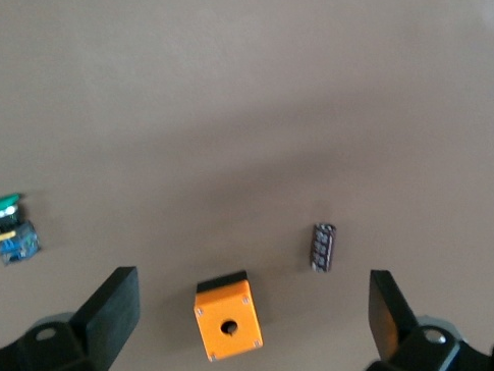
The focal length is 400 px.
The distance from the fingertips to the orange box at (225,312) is 37.6 cm.
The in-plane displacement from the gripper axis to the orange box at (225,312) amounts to 6.0 cm to the left and 20.1 cm down.
